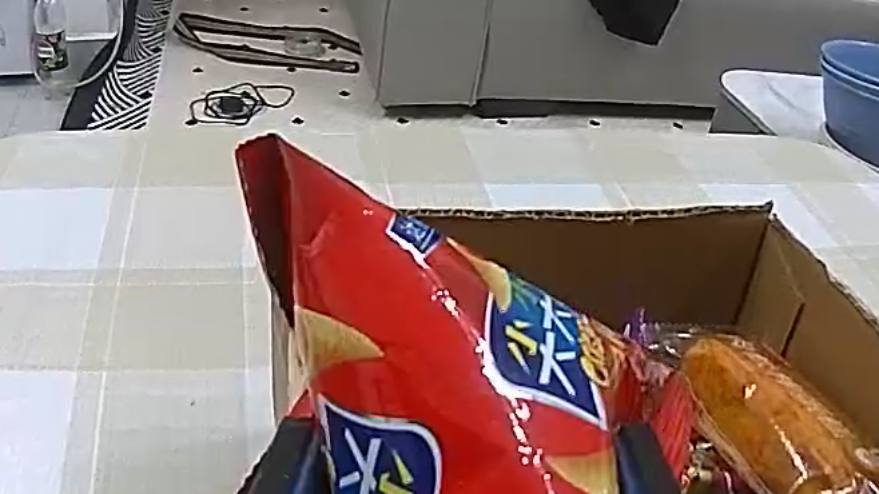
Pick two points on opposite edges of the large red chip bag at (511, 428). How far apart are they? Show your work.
Actual size ≈ 3.9 cm
Endpoints: (332, 472), (609, 405)
Size in pixels = sqrt((609 - 332)^2 + (472 - 405)^2) = 285 px
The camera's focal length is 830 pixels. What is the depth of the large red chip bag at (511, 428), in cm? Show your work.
Depth = focal length * actual size / size in pixels = 830 * 3.9 / 285 = 11.4 cm
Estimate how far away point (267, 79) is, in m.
2.085
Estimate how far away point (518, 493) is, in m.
0.099
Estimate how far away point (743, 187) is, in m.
0.669
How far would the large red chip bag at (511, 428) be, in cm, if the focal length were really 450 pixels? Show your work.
Depth = focal length * actual size / size in pixels = 450 * 3.9 / 285 = 6.2 cm
